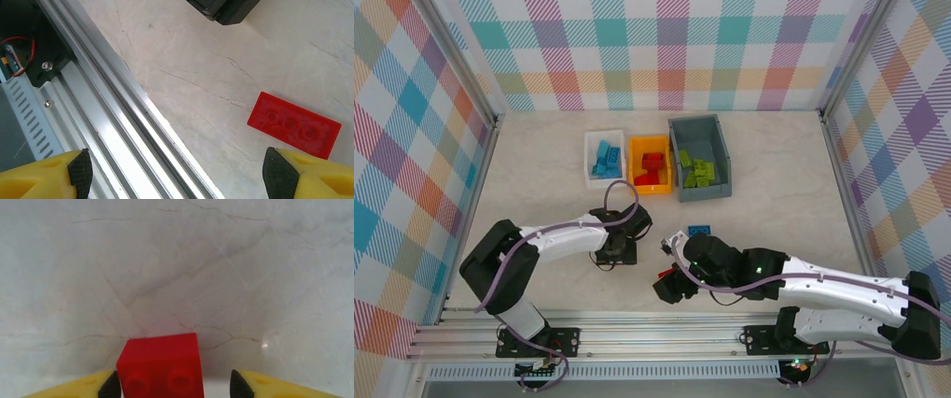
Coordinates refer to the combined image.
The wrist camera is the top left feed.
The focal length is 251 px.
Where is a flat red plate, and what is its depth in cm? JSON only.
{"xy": [294, 125], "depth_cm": 20.2}
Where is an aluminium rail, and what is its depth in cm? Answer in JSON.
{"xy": [118, 100], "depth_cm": 29.1}
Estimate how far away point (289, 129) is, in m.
0.202
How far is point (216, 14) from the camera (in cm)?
19.7
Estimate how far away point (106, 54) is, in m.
0.311
